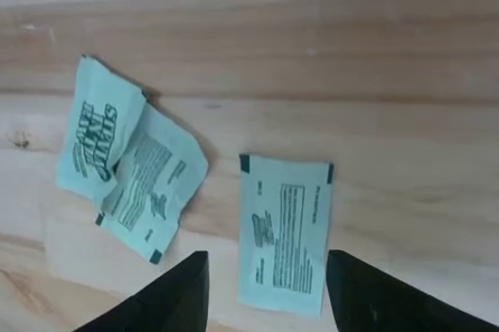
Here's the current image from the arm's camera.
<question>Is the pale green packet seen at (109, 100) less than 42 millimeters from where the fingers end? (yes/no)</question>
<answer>no</answer>
